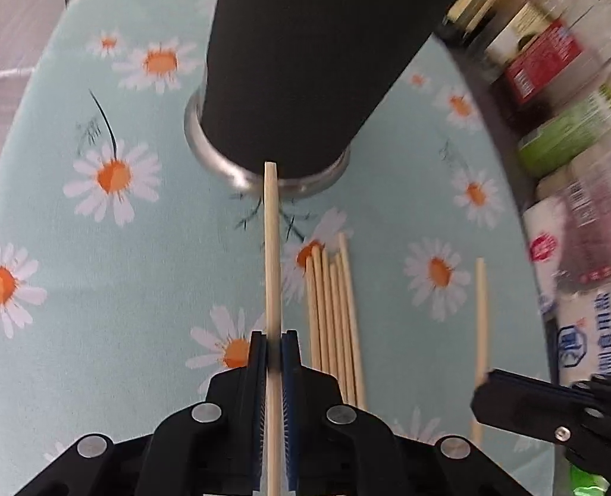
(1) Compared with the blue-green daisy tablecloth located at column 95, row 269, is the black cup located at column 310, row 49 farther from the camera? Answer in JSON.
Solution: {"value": false}
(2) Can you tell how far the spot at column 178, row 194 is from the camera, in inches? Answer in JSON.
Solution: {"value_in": 8.4}
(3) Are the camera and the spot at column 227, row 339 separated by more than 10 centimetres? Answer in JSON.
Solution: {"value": true}
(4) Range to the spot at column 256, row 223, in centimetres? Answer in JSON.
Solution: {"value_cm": 22.4}
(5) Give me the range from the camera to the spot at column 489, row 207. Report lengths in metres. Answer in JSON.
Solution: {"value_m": 0.304}
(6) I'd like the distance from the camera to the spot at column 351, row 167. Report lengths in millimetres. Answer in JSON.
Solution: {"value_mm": 264}
